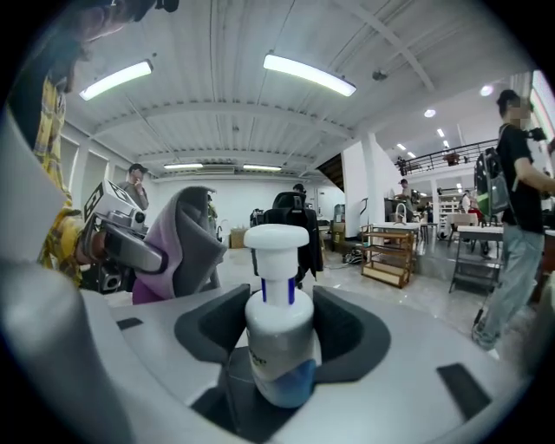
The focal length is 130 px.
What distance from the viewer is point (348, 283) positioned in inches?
65.00

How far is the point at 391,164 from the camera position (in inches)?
139.47

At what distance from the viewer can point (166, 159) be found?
2778 millimetres

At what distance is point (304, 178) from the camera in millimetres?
5012

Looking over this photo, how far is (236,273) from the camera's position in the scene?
2.20 metres

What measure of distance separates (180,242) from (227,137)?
3.52 metres

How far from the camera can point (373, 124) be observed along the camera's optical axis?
1.84 meters

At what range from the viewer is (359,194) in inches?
120.14

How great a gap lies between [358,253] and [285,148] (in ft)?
10.70

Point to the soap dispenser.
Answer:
(280, 347)

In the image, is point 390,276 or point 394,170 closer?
point 390,276

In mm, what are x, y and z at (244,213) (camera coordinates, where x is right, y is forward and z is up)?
(-1342, 4828, 338)

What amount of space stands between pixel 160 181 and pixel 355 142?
21.134ft

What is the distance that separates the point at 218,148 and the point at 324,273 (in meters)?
3.96

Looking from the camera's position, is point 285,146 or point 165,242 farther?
point 285,146

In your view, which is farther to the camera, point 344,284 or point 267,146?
point 267,146

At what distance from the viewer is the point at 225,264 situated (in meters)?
2.66

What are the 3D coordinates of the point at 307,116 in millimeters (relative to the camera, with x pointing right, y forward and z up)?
(517, 2091, 2047)
